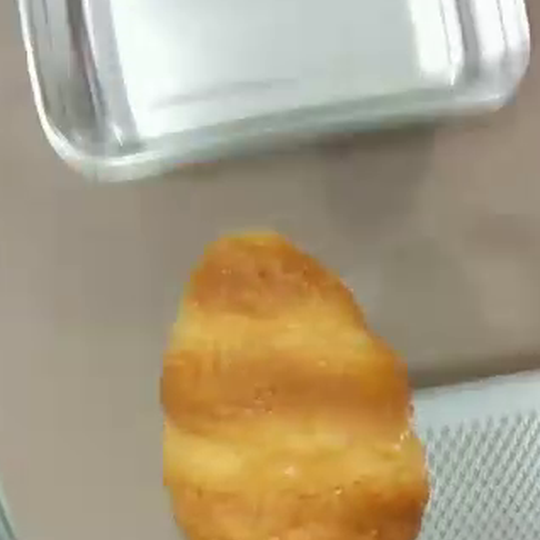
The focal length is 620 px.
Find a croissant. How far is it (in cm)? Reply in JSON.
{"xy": [291, 454], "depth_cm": 9.3}
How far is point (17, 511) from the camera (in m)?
0.314
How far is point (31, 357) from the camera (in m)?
0.287
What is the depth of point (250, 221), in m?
0.272
